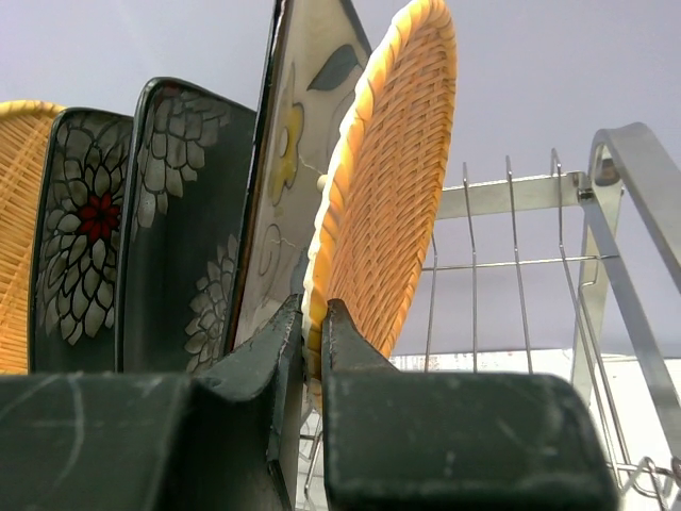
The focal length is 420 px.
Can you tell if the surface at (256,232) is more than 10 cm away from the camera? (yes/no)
Yes
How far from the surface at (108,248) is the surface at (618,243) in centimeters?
49.4 cm
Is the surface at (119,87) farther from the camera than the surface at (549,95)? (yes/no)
Yes
